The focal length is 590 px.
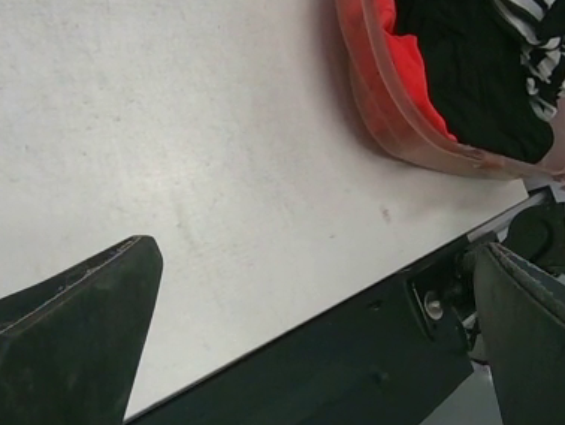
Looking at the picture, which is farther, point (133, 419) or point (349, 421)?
point (349, 421)

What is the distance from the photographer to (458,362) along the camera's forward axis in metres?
0.610

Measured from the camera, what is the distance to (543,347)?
3.81 inches

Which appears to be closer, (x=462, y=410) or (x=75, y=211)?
(x=75, y=211)

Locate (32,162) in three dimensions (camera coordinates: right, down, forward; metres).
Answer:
(-0.159, -0.032, 0.387)

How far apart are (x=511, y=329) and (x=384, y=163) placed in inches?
20.42

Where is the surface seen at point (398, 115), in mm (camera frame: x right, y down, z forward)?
(104, -86, 516)

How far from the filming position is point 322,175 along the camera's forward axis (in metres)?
0.556

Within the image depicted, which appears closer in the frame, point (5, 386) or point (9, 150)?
point (5, 386)

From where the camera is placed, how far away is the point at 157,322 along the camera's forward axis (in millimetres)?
412

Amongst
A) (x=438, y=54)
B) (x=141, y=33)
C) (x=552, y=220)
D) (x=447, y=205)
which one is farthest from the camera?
(x=447, y=205)

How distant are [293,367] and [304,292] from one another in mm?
63

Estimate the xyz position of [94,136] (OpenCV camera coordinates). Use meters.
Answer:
(-0.130, -0.053, 0.420)

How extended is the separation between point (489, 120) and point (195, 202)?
0.332 m

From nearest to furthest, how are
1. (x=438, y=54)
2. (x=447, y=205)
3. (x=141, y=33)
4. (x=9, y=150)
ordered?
(x=9, y=150) < (x=141, y=33) < (x=438, y=54) < (x=447, y=205)

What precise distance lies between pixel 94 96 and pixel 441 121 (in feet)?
0.974

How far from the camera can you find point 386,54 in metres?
0.489

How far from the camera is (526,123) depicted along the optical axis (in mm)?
655

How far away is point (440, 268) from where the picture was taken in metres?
0.620

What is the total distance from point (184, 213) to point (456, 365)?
0.339m

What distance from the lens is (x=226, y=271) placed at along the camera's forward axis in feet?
1.506

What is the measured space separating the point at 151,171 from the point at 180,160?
0.027 metres

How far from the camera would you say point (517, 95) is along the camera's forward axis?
2.169 ft
